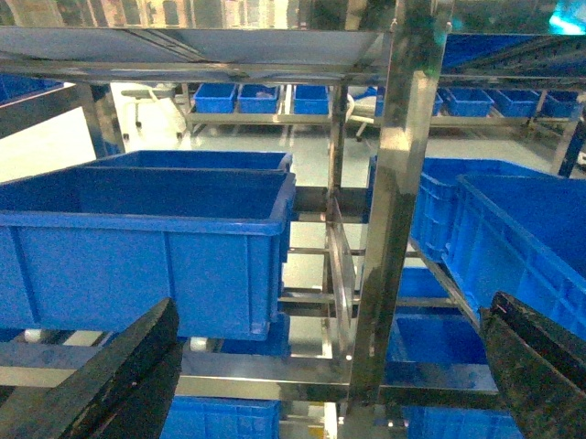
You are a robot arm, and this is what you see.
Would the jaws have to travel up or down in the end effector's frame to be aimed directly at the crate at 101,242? Shift down.
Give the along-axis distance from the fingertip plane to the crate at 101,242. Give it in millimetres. Still 303 millimetres.
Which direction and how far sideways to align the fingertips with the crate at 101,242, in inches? From here, 9.8 inches left.
